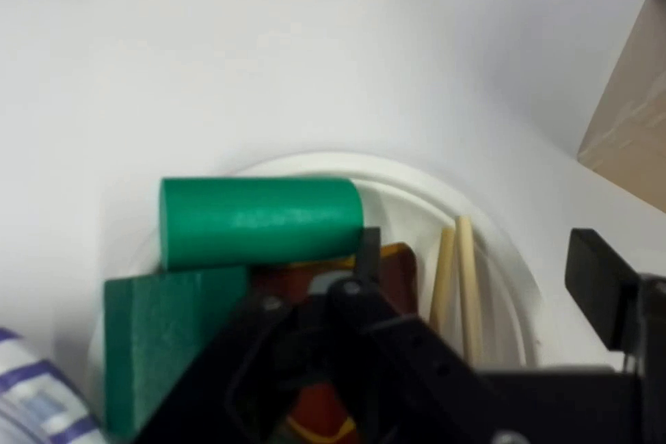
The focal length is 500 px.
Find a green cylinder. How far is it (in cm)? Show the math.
Location: (236, 220)
Endpoints: (160, 224), (362, 223)
Apparent size = √((362 - 160)² + (224 - 223)²) = 202 px
Physical size ≈ 6.0 cm
Distance from the camera = focal length · physical size / apparent size = 500 · 6.0 / 202 = 14.9 cm
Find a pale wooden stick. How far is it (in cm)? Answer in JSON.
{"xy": [446, 243], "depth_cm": 18.9}
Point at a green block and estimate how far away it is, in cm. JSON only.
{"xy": [169, 308], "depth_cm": 13.6}
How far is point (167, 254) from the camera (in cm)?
14.4
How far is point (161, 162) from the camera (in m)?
0.195
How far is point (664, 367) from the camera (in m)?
0.088
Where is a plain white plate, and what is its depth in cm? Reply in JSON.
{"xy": [413, 205], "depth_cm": 19.8}
